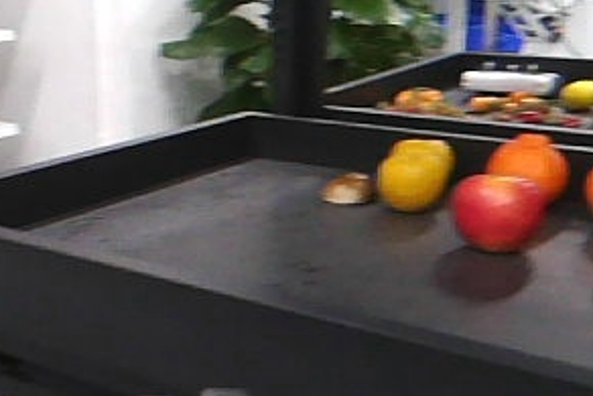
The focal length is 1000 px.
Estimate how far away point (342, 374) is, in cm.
75.9
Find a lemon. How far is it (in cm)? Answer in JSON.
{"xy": [585, 92], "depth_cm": 188.9}
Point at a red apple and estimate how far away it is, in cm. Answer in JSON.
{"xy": [494, 208], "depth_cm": 108.5}
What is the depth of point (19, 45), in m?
3.391
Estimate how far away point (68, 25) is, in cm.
324.1
